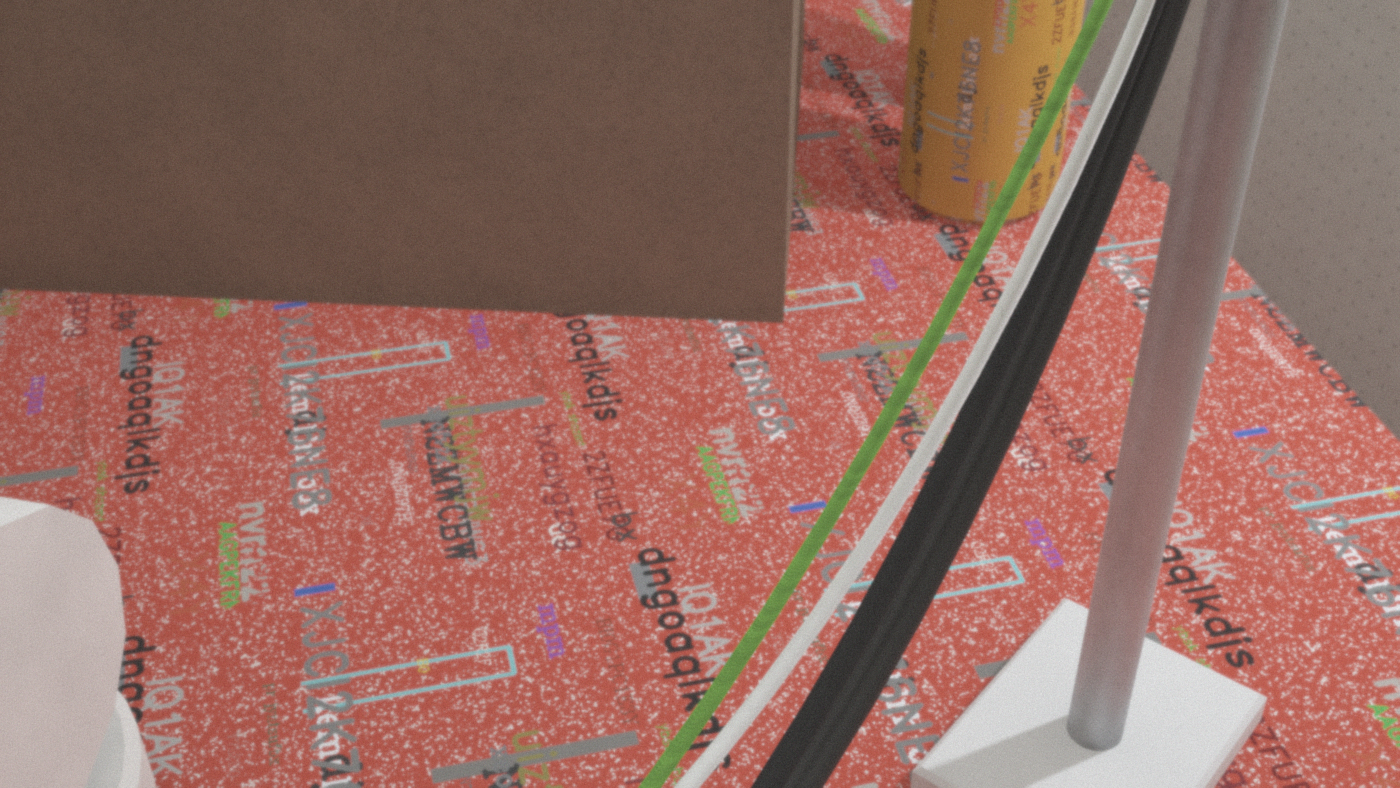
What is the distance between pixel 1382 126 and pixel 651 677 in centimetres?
65.8

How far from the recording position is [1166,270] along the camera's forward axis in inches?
16.63

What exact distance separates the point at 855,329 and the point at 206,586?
0.297 meters

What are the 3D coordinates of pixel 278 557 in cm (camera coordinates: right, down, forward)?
(-15.8, 6.1, 62.4)

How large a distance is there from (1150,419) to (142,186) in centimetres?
46.7

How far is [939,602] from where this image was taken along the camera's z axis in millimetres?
603

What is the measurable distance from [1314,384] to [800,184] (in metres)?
0.267

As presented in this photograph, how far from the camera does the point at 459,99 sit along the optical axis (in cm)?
68.6

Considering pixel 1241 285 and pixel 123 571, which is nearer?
pixel 123 571

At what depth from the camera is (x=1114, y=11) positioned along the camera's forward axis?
1322mm

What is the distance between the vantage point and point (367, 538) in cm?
63.2

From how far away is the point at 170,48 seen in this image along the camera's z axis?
2.239 ft

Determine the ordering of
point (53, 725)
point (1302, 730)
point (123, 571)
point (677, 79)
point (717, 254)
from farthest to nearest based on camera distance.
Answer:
point (717, 254) > point (677, 79) > point (123, 571) > point (1302, 730) > point (53, 725)

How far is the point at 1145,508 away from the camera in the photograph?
1.530 feet

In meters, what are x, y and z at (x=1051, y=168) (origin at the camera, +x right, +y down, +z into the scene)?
(0.168, -0.108, 0.795)

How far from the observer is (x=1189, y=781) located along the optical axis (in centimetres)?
52.0

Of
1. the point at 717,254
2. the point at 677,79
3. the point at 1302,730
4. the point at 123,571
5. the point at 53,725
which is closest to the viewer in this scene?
the point at 53,725

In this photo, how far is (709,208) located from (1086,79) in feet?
2.542

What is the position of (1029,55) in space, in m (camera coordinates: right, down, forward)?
(0.147, -0.151, 0.745)

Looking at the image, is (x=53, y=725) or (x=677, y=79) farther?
(x=677, y=79)

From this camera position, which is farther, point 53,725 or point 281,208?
point 281,208

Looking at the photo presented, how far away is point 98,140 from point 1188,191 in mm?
489

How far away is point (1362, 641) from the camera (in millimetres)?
587
